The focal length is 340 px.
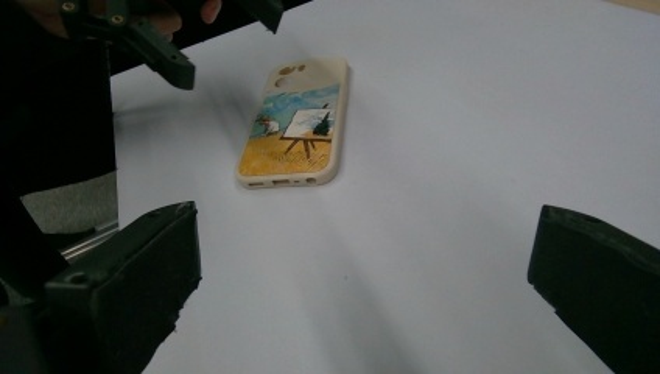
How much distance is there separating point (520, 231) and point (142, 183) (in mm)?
301

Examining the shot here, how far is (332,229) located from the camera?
226 mm

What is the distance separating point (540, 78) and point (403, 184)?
15.7cm

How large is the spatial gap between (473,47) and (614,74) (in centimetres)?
11.5

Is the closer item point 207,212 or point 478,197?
point 478,197

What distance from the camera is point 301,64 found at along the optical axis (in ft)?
1.176

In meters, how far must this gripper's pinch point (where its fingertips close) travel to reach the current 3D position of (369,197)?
0.127

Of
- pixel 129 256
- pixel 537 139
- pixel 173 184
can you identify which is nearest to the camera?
pixel 129 256

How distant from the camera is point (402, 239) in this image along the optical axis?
210 mm

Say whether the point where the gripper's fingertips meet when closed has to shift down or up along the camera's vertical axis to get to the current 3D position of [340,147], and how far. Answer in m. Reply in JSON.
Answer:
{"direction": "up", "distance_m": 0.038}

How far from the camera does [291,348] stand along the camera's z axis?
18.2 centimetres

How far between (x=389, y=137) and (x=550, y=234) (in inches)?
7.73

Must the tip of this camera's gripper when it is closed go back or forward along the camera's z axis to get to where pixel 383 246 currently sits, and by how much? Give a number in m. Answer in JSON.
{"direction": "forward", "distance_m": 0.097}

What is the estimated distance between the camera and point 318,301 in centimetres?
19.6

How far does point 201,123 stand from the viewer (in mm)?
346

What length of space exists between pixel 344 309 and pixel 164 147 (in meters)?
0.248

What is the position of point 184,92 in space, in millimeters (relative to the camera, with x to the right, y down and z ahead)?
(-171, -111, 397)

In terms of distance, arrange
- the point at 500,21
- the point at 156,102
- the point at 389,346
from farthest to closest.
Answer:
the point at 156,102 → the point at 500,21 → the point at 389,346

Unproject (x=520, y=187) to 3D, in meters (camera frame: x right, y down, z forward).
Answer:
(0.123, 0.001, 0.216)

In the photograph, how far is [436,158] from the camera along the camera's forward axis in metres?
0.248

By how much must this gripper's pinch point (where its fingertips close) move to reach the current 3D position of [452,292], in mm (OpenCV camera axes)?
(58, 51, 71)

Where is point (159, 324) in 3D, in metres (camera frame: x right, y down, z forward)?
(-0.036, 0.029, 0.071)

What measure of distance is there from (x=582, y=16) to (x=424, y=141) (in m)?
0.221

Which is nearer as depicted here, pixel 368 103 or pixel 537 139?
pixel 537 139

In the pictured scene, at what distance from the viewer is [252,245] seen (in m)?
0.232

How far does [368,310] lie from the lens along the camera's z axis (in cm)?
18.6

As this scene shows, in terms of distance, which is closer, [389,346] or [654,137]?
[389,346]
